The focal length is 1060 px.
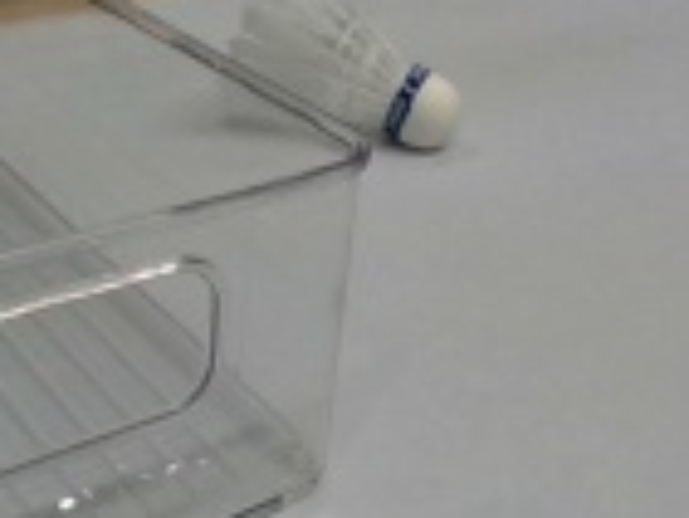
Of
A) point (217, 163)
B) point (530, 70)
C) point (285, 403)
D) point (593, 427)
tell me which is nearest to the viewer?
point (285, 403)

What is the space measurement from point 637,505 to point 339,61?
0.193 m

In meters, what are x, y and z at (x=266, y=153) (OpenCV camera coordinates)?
(-0.016, -0.021, 0.215)

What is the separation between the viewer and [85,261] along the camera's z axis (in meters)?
0.157

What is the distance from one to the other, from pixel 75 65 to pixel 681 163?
0.227 meters

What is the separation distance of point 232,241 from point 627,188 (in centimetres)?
23.4

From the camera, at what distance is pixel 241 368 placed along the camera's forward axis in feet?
0.631

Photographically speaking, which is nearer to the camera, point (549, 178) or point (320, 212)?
point (320, 212)

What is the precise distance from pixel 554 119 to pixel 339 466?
229 mm

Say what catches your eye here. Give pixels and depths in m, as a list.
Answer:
- shuttlecock [344, 56]: 0.370 m

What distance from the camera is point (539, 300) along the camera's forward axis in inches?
12.04

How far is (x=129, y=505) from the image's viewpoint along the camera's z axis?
195mm

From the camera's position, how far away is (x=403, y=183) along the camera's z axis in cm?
36.4

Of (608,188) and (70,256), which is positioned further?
(608,188)

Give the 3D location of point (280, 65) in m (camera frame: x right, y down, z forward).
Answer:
(-0.022, -0.065, 0.368)

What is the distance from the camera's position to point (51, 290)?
15.4cm

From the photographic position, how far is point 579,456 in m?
0.248

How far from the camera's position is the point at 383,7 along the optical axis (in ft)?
1.722
